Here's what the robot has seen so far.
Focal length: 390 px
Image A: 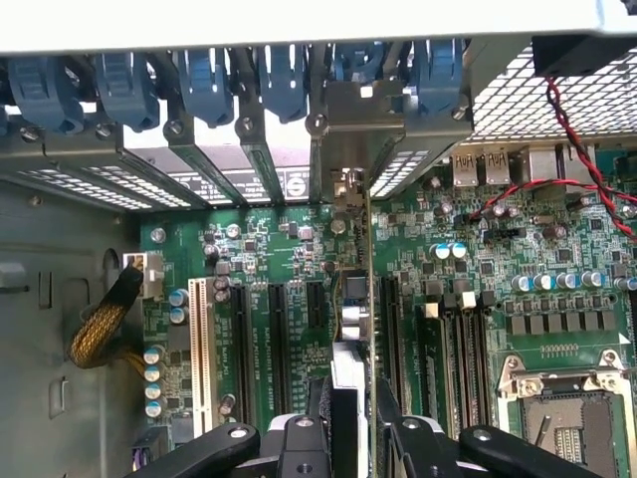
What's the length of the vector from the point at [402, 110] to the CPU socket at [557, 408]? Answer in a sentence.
The 3D distance between the point at [402, 110] and the CPU socket at [557, 408] comes to 0.199 m.

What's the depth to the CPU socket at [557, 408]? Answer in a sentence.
From the lens, the CPU socket at [557, 408] is about 0.216 m away.

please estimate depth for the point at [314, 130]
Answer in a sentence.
In this image, the depth of the point at [314, 130] is roughly 0.112 m.

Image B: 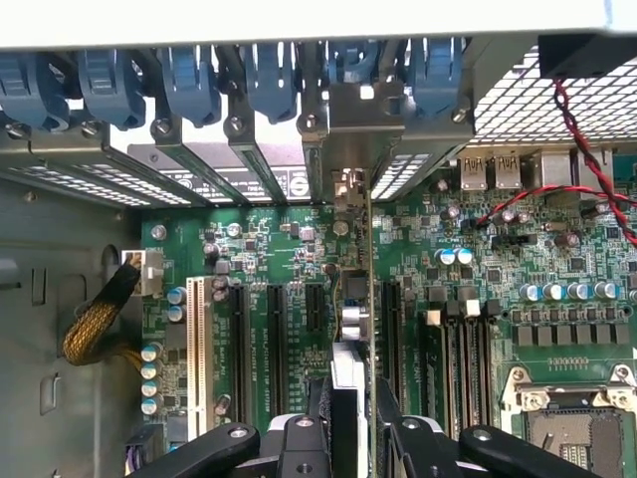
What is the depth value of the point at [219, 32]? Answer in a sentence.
In this image, the depth of the point at [219, 32] is roughly 0.067 m.

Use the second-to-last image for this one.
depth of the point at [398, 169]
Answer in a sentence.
The depth at the point at [398, 169] is 0.151 m.

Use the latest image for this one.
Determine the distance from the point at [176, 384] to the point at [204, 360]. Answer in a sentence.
The distance from the point at [176, 384] to the point at [204, 360] is 0.028 m.

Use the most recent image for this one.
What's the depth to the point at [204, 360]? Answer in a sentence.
Looking through the camera, the point at [204, 360] is about 0.199 m away.

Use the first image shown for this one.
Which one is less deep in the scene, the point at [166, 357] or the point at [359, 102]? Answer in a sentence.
Between the point at [166, 357] and the point at [359, 102], the one more in the foreground is the point at [359, 102].

